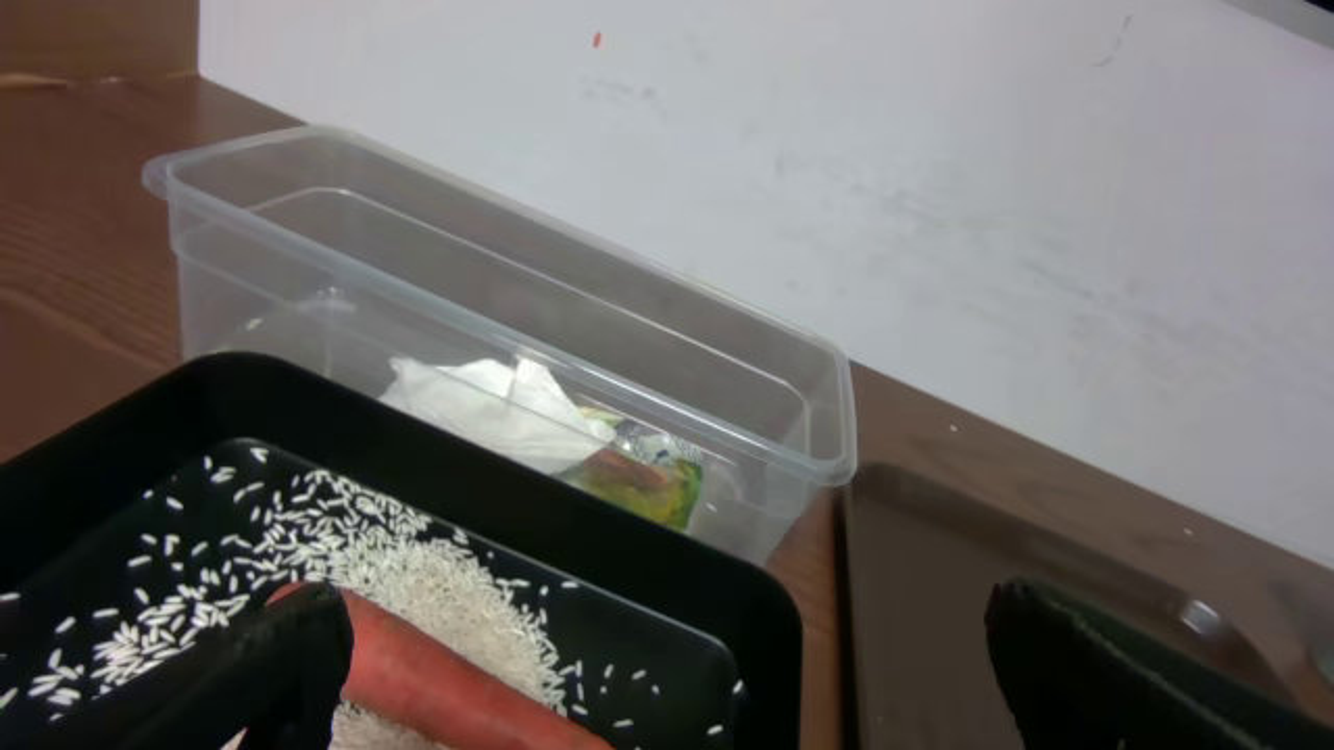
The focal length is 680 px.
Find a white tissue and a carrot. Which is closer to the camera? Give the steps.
White tissue: pixel (503, 405), depth ≈ 30.6 cm
Carrot: pixel (413, 684), depth ≈ 21.2 cm
Compare the depths: 21.2 < 30.6
Closer: carrot
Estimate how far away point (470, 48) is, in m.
0.56
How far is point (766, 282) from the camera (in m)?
0.60
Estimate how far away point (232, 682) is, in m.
0.07
